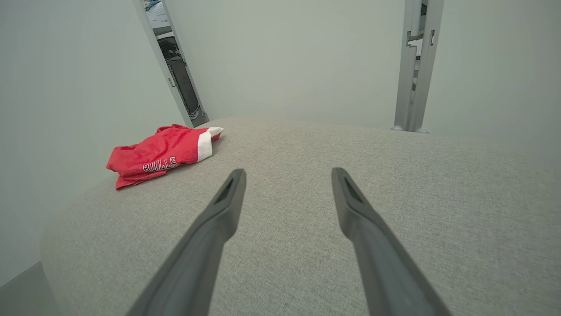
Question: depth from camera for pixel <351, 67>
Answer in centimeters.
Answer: 65.1

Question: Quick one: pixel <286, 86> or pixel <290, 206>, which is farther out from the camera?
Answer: pixel <286, 86>

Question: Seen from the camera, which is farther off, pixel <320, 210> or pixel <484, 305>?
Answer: pixel <320, 210>

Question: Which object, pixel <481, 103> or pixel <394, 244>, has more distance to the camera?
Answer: pixel <481, 103>

